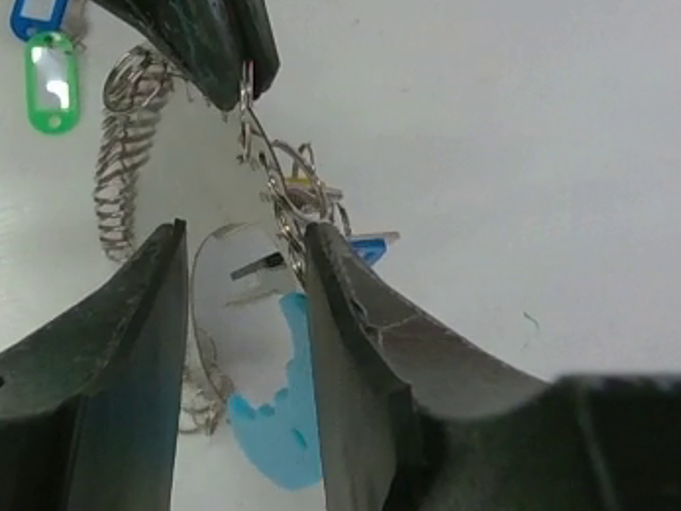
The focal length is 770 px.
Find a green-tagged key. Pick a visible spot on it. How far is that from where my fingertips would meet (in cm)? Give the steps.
Where the fingertips would meet: at (247, 236), depth ≈ 14.9 cm
Green-tagged key: at (53, 107), depth ≈ 33.7 cm
Forward = object depth - fingertip depth = 33.7 - 14.9 = 18.8 cm
Right of the fingertips ≈ -8.7 cm
Down from the fingertips ≈ -3.6 cm
Distance = √(forward² + right² + down²) = √(18.8² + (-8.7)² + (-3.6)²) = 21.0 cm
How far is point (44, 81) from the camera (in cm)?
34.0
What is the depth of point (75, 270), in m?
0.316
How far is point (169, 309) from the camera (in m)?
0.114
